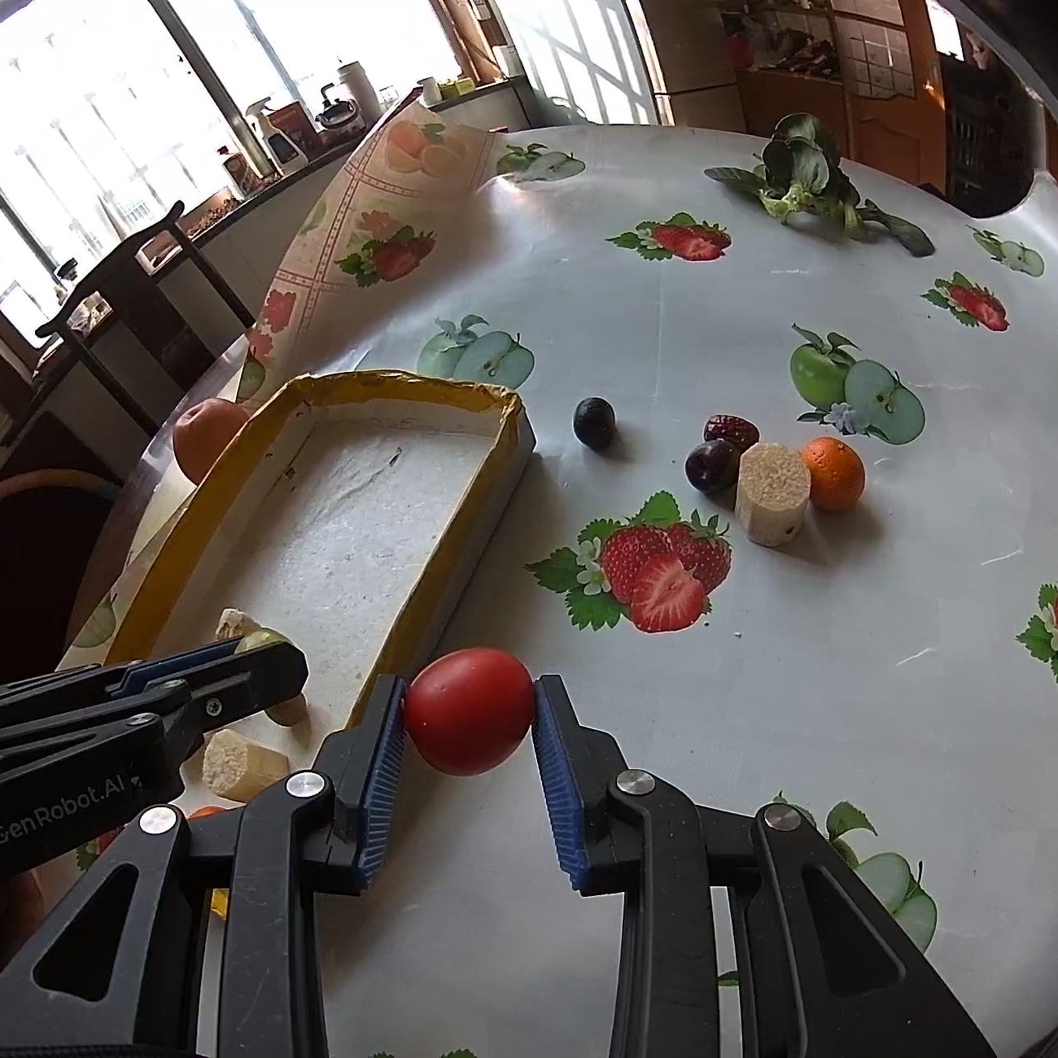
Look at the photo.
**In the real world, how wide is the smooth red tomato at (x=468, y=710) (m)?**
0.031 m

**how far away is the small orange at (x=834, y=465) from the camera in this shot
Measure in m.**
0.178 m

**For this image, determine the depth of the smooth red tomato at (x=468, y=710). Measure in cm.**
10.9 cm

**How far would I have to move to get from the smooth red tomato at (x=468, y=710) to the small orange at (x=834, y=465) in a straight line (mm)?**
194 mm

